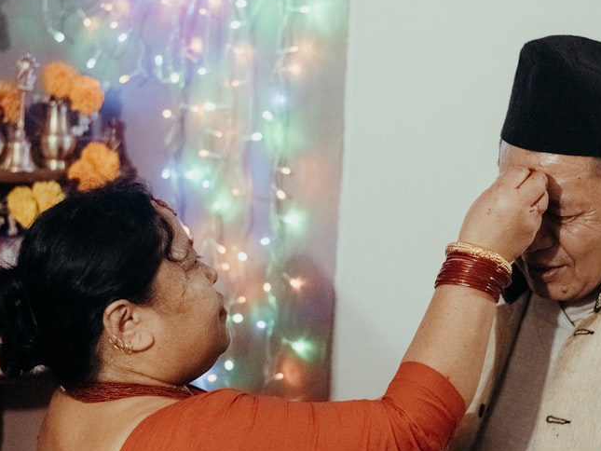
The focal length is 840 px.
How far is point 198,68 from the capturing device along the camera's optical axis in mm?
3256

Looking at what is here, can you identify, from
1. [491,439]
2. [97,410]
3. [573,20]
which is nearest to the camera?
[97,410]

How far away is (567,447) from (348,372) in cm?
179

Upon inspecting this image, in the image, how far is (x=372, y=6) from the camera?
314 centimetres

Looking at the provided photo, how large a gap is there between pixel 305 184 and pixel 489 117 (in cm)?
74

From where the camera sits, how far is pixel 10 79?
3103 millimetres

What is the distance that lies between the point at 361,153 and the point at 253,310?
735mm

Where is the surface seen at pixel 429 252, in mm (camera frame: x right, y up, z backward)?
(485, -103, -3135)

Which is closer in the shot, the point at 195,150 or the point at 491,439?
the point at 491,439

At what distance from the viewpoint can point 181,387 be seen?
1395 millimetres

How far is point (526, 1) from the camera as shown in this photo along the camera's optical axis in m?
3.01

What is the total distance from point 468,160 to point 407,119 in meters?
0.27

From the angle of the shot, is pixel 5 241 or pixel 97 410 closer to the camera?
pixel 97 410

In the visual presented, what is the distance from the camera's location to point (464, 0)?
9.97ft

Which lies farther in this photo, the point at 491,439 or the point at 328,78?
the point at 328,78

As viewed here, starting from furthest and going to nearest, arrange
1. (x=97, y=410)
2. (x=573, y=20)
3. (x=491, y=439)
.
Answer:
1. (x=573, y=20)
2. (x=491, y=439)
3. (x=97, y=410)

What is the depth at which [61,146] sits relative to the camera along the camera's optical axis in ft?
10.1

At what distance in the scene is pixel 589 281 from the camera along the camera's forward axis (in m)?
1.56

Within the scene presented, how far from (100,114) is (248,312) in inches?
37.0

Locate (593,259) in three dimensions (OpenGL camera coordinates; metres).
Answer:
(0.54, -0.06, -1.52)

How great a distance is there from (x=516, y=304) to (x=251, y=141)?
1689mm

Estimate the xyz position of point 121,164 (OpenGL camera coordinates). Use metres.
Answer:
(-0.68, 0.23, -3.28)

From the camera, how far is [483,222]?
1315 millimetres
